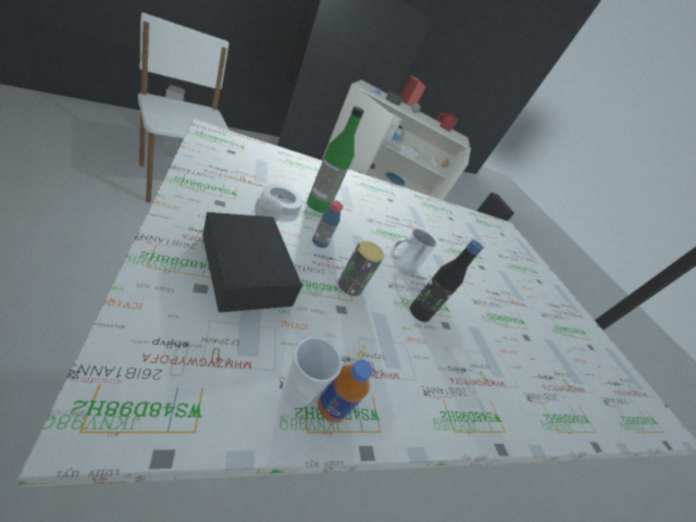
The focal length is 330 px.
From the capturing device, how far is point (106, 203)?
1.786m

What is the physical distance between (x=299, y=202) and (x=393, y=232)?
0.325 metres

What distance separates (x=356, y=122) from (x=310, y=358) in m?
0.598

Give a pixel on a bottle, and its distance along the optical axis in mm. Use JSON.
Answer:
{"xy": [327, 224], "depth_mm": 816}

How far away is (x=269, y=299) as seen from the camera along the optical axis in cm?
62.9

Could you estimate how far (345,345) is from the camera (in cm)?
66.1

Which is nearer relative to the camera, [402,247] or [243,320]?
[243,320]

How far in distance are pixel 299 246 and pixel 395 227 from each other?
0.399m

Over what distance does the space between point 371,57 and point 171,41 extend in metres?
1.263

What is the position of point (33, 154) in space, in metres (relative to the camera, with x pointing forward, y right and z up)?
(1.831, -1.734, 0.584)

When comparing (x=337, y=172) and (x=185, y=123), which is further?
(x=185, y=123)

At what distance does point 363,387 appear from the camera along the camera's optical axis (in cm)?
49.0

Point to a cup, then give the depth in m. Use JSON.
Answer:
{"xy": [315, 365], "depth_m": 0.541}

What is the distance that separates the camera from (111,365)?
46.7 centimetres

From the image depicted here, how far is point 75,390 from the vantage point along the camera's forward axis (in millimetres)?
429

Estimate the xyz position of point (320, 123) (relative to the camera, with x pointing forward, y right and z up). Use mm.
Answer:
(2579, -215, 1068)

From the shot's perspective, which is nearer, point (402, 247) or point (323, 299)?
point (323, 299)

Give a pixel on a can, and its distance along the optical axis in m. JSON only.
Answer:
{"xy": [360, 268], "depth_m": 0.717}

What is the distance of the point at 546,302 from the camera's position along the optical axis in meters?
1.153

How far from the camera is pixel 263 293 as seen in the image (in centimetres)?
60.8

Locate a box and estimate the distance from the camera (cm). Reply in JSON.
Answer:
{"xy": [249, 262], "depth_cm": 62.7}
